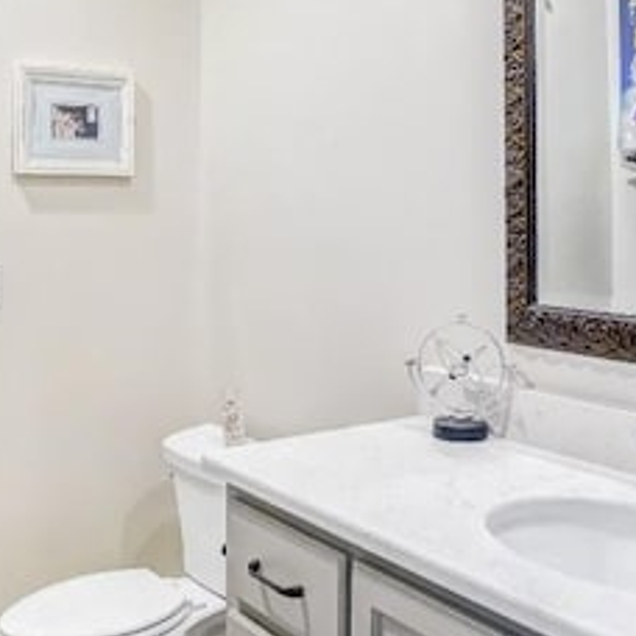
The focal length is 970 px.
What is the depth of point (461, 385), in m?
1.946
